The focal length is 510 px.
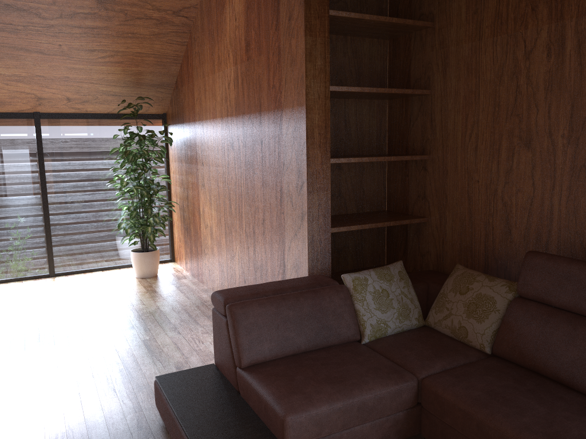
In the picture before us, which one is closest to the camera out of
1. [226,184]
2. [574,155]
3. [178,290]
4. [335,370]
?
[335,370]

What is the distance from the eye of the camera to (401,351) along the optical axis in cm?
228

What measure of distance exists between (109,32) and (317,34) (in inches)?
86.4

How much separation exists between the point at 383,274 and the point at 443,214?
667 millimetres

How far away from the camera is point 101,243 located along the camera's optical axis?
5.09m

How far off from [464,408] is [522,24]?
5.80 ft

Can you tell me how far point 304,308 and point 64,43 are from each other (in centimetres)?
307

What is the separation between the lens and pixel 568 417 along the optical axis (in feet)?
5.63

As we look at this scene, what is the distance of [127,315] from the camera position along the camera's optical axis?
3768 millimetres

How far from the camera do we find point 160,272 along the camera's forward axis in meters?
5.01

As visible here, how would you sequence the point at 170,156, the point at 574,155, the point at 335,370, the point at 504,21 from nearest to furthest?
1. the point at 335,370
2. the point at 574,155
3. the point at 504,21
4. the point at 170,156

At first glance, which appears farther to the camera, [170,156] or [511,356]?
[170,156]

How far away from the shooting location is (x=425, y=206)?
3108 mm

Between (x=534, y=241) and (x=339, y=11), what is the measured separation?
151cm

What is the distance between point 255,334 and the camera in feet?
7.20

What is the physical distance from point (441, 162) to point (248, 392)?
171 centimetres

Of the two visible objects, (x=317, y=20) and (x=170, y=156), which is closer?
(x=317, y=20)

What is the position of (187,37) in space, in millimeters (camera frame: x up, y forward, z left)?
(1557, 4267, 953)

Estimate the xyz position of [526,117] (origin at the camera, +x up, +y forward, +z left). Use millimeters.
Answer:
(503, 2428, -1076)

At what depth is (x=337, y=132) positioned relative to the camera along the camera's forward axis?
10.5 feet

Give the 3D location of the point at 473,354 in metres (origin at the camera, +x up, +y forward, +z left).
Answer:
(-0.59, 2.25, -0.76)

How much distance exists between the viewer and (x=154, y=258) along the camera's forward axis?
4.79m
